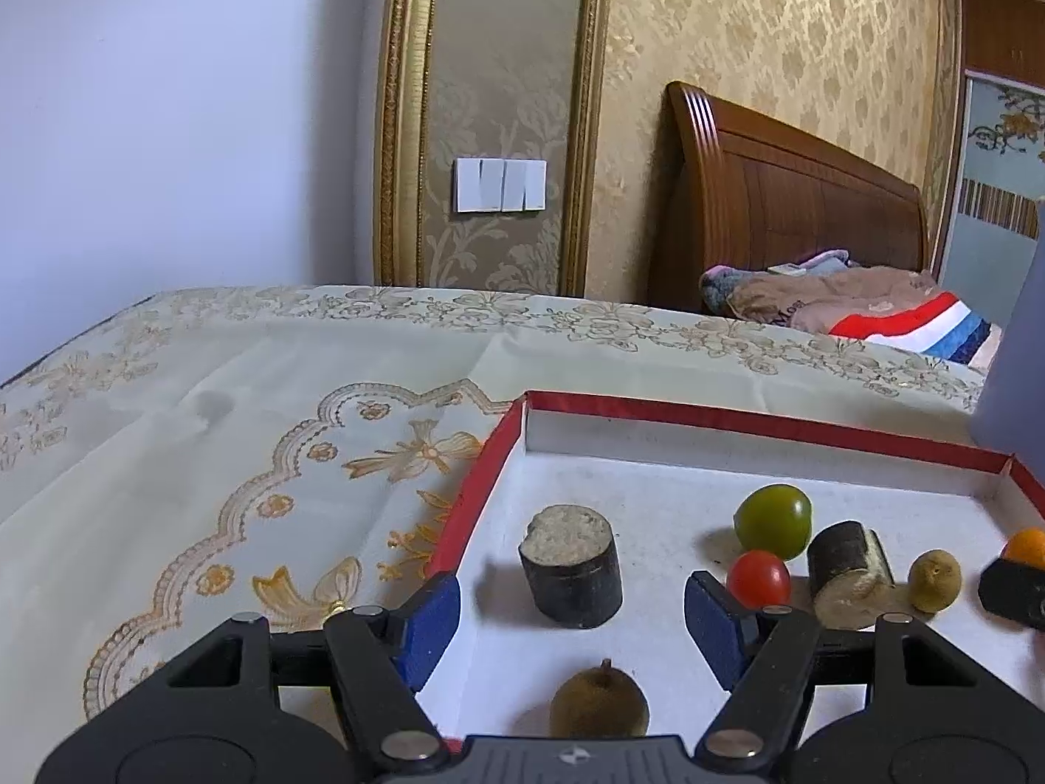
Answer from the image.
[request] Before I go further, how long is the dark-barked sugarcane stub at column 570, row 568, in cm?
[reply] That's around 4.7 cm.
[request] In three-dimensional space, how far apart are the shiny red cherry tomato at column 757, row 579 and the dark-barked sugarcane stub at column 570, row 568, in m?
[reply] Around 0.073 m, point to point.
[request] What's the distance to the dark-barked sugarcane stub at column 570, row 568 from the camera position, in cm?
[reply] Around 18.0 cm.
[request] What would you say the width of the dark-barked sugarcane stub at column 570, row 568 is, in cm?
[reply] Somewhere near 3.2 cm.
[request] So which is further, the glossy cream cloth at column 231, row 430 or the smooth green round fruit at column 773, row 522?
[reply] The glossy cream cloth, by depth.
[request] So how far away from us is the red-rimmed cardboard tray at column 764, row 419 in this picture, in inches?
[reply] Close to 11.2 in.
